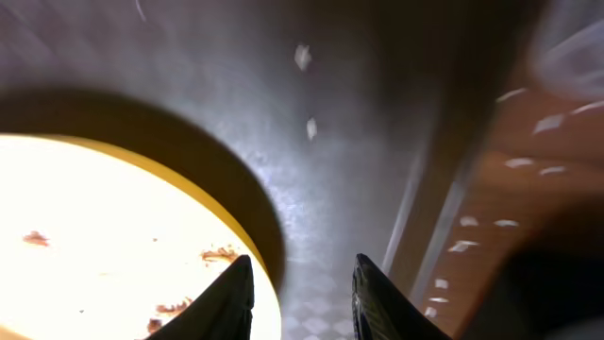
lens-to-surface at 197,291 distance ... 162 mm
depth of the surface at 136,107 ... 123 mm
the surface at 239,278 distance from viewpoint ... 77 mm
the surface at 133,193 range from camera ... 135 mm
